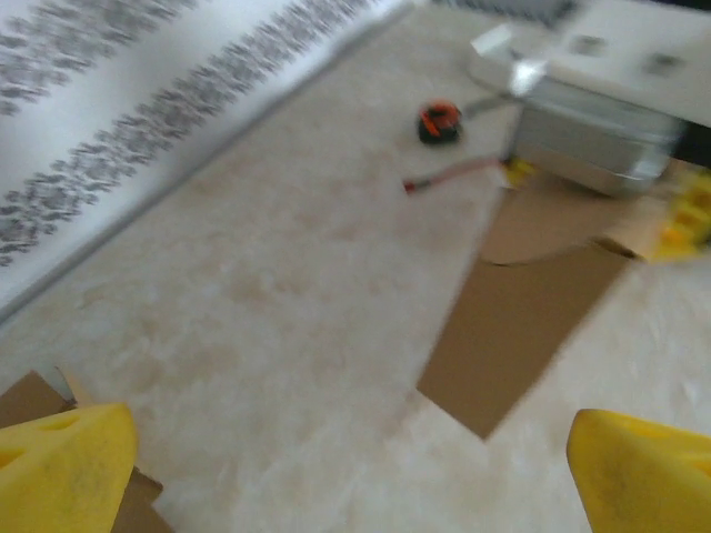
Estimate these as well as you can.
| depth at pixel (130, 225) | 576 mm. |
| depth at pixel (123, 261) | 540 mm. |
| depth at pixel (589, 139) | 124 mm. |
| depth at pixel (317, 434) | 382 mm. |
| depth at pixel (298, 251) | 504 mm. |
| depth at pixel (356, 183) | 550 mm. |
